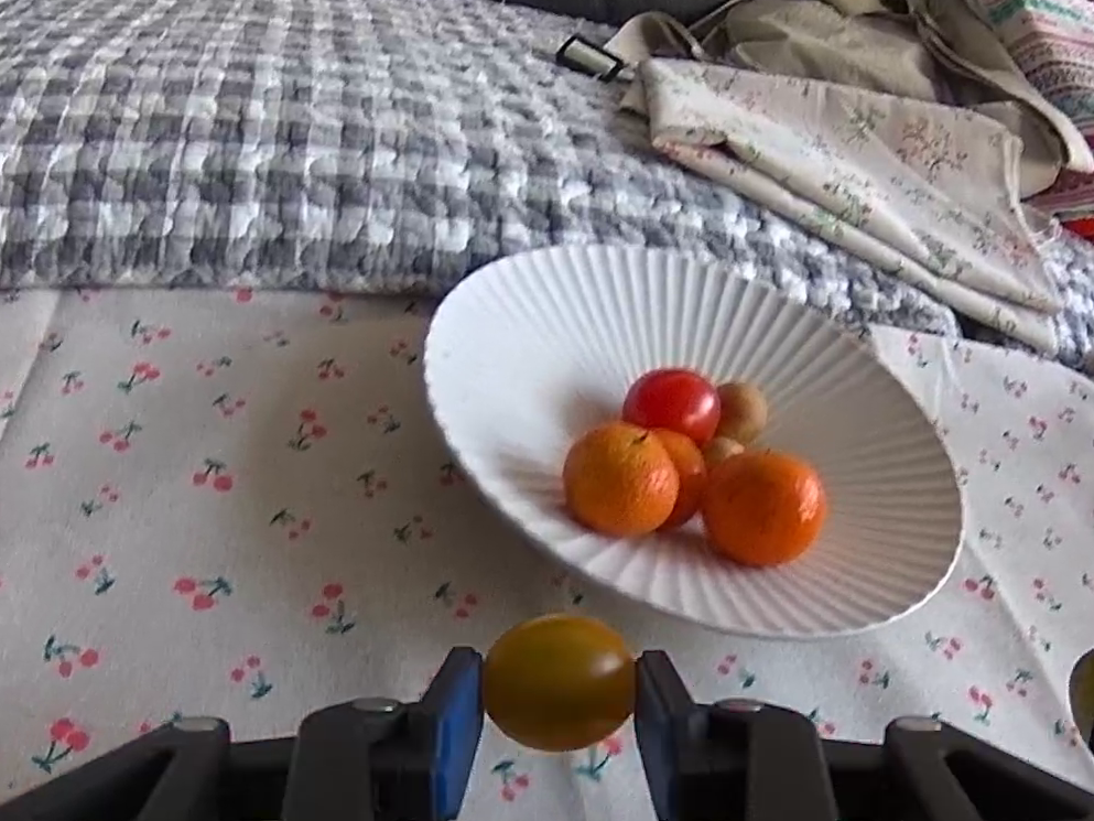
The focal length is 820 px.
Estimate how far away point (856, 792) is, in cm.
9.3
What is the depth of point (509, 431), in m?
0.287
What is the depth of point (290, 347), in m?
0.324
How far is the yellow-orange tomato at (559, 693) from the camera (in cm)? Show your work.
True span ≈ 2.6 cm
Endpoints: (559, 614), (559, 752)
Span in the image = 752 − 614 = 138 px
Distance from the camera = focal length × true span / span in the image = 820 × 2.6 / 138 = 15.4 cm
